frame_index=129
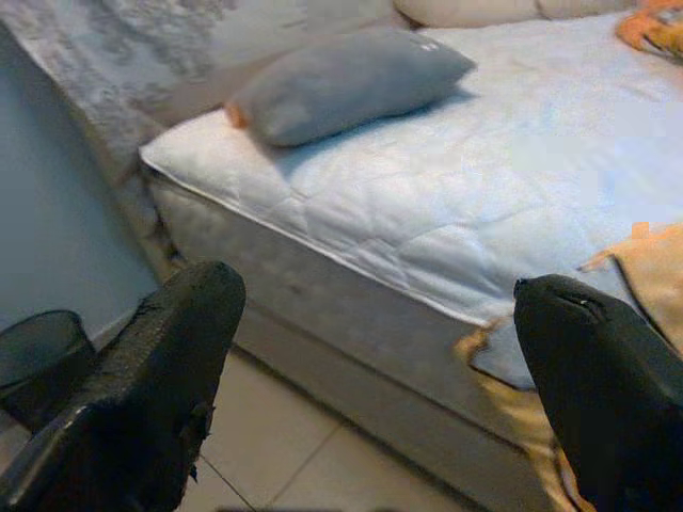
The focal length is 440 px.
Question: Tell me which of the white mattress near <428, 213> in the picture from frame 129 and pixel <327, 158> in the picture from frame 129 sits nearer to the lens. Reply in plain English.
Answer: The white mattress near <428, 213> in the picture from frame 129 is closer.

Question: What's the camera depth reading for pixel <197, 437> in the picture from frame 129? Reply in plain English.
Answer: 75 mm or so.

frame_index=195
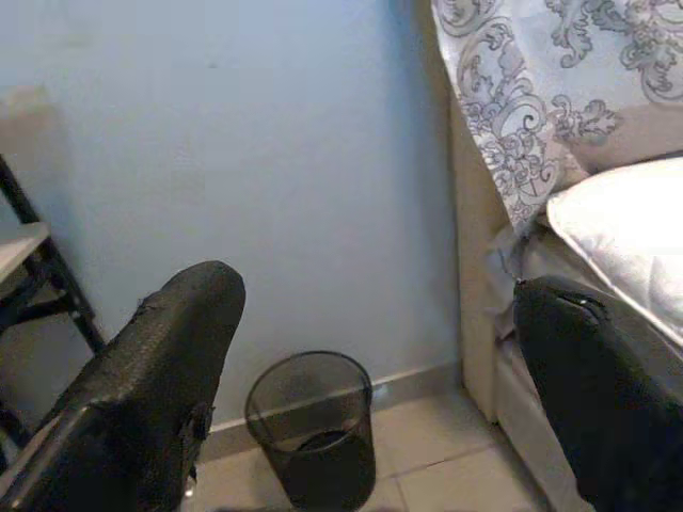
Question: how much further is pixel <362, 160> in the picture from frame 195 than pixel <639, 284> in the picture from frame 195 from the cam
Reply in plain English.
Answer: I'd say 281 mm.

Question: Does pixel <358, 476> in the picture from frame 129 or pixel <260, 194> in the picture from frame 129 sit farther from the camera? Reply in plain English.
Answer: Pixel <358, 476> in the picture from frame 129 is the farther one.

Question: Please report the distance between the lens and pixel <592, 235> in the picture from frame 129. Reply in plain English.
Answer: That's 447 mm.

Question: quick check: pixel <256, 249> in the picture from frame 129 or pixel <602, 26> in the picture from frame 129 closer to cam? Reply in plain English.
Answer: Pixel <256, 249> in the picture from frame 129 is nearer the lens.

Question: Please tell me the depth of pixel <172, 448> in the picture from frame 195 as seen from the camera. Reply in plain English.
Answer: It's 67 mm away.

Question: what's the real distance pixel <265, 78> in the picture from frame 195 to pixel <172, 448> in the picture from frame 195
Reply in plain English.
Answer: 705 mm or so.

